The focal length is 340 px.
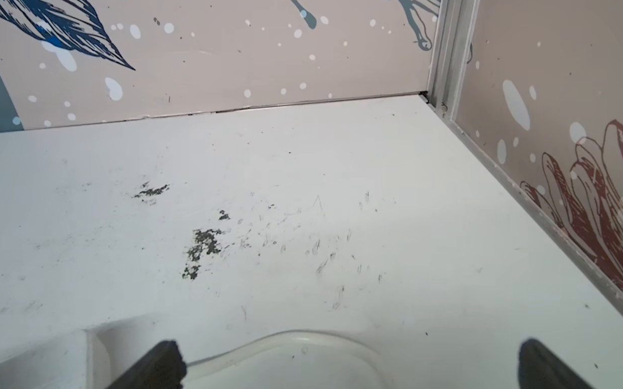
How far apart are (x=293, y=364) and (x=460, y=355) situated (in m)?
0.102

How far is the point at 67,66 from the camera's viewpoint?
1.434 feet

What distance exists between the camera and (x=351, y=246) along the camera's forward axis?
0.907 ft

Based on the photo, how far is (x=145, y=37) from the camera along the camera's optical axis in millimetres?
430

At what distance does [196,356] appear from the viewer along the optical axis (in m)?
0.223

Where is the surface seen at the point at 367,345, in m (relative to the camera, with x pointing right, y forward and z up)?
(0.036, 0.218, -0.088)

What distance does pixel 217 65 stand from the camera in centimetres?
45.9

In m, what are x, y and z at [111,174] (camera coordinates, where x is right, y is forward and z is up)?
(-0.196, 0.360, 0.021)

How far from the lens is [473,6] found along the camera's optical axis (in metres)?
0.411

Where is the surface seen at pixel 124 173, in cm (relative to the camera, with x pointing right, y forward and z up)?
(-18.2, 35.9, 2.2)

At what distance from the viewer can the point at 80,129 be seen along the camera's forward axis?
0.427 m

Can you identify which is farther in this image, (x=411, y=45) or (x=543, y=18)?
(x=411, y=45)

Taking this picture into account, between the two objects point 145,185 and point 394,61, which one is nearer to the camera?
point 145,185

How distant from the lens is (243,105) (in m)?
0.496

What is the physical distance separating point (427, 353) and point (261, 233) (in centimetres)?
15.1

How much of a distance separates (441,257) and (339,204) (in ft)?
0.324

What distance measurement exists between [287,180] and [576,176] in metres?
0.280

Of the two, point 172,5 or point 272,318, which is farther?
point 172,5

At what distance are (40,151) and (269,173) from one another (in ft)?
0.817

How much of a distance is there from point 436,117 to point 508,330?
27.7cm

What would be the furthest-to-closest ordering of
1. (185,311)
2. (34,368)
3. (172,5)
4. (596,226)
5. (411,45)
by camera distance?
(411,45)
(172,5)
(596,226)
(185,311)
(34,368)

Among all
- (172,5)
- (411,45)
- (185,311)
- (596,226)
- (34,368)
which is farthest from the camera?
(411,45)

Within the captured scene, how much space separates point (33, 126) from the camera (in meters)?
0.469
